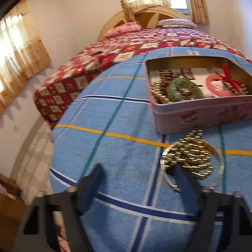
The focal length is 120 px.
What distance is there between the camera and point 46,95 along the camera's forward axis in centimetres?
75.4

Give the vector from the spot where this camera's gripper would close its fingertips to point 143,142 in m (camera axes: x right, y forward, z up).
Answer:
(0.009, 0.014, 0.023)

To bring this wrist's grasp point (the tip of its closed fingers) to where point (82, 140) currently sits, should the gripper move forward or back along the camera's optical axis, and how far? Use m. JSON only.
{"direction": "forward", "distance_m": 0.031}

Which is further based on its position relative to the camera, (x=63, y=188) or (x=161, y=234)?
(x=63, y=188)

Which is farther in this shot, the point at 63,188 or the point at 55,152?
the point at 55,152

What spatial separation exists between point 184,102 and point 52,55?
2.412 meters

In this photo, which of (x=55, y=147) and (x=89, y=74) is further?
(x=89, y=74)

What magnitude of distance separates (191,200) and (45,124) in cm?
195.4

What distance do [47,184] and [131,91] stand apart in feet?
3.743

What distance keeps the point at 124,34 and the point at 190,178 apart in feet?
6.341

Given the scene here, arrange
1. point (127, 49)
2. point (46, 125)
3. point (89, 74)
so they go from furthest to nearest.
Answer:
1. point (46, 125)
2. point (89, 74)
3. point (127, 49)

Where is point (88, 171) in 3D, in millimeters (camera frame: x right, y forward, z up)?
(-44, 125, -51)

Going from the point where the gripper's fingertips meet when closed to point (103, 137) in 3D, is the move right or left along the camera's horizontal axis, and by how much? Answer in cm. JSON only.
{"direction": "left", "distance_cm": 4.3}

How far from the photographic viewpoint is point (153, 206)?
0.285 feet

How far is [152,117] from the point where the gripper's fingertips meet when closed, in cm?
7.2

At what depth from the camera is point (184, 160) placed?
4.29 inches

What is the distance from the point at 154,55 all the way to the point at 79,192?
1.259ft

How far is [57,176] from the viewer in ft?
0.417

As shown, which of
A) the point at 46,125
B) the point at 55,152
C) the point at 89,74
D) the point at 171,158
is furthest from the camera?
the point at 46,125

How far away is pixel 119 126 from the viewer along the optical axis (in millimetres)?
165

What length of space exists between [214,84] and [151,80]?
0.431ft

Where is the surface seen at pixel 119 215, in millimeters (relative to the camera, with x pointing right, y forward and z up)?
(-8, 85, -80)

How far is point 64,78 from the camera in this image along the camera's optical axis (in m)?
0.598

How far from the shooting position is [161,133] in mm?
146

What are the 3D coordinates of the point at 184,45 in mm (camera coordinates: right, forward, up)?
(234, 378, 347)

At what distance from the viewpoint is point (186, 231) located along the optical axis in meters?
0.061

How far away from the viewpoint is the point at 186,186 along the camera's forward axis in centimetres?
7.4
